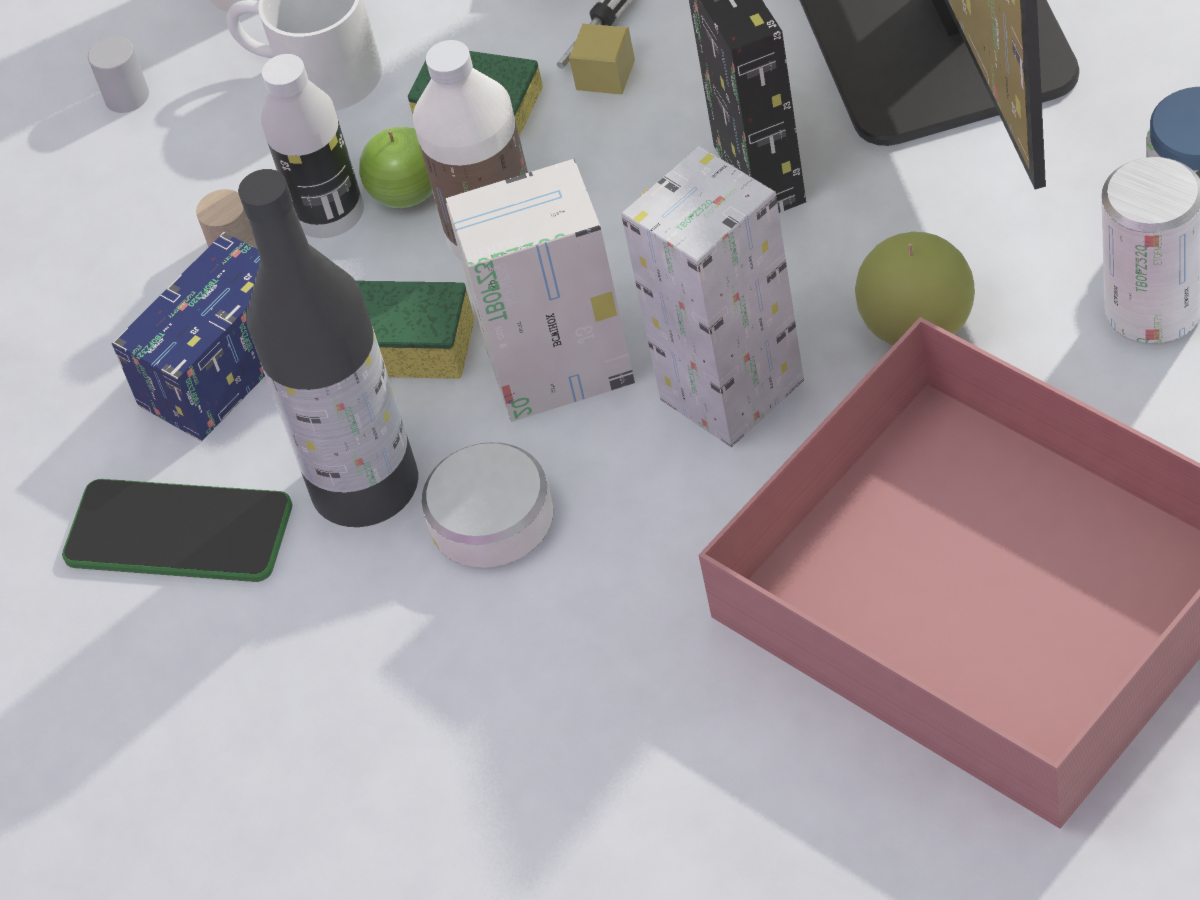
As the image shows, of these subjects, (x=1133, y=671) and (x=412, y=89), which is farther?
(x=412, y=89)

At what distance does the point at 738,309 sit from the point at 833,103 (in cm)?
32.4

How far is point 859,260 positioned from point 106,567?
56.6 cm

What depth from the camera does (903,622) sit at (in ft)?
6.455

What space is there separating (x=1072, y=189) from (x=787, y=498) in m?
0.352

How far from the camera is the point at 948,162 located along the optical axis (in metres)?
2.208

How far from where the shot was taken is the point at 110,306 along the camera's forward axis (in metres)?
2.243

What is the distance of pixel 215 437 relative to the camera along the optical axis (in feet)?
7.058

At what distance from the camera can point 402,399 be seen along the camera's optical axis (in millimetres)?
2147

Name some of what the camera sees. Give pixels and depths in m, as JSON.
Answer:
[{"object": "cube", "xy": [602, 58], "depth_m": 2.272}, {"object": "bin", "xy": [976, 568], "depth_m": 1.985}]

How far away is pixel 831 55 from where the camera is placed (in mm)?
2277

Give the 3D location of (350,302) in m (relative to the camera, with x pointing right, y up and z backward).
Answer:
(-0.158, 0.094, -1.945)

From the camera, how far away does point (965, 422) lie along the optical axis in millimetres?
2058

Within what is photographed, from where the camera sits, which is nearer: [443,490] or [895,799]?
[895,799]

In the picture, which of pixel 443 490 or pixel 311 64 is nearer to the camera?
pixel 443 490

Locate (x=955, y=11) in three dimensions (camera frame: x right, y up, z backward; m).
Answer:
(0.251, 0.309, -2.164)

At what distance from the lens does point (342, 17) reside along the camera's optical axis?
2.355 meters

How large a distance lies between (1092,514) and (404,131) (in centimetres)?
58.7
